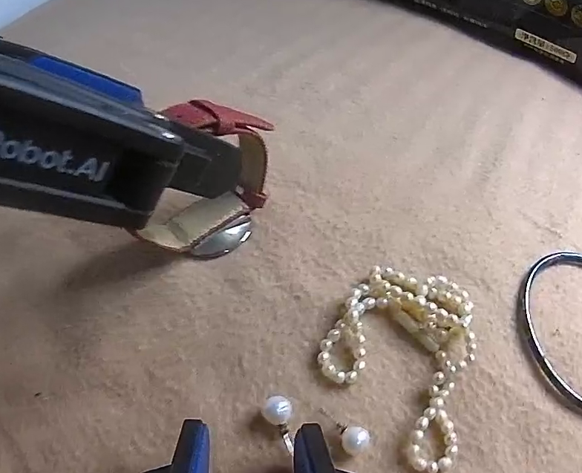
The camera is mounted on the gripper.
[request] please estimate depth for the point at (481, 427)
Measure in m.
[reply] Approximately 0.126 m
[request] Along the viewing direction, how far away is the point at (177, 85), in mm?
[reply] Approximately 251 mm
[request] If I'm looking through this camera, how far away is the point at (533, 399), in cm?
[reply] Approximately 13.1 cm
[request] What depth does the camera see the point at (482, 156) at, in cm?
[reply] Approximately 20.8 cm
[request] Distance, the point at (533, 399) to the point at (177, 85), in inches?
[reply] Approximately 9.3 in
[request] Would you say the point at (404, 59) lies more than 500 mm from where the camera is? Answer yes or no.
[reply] No
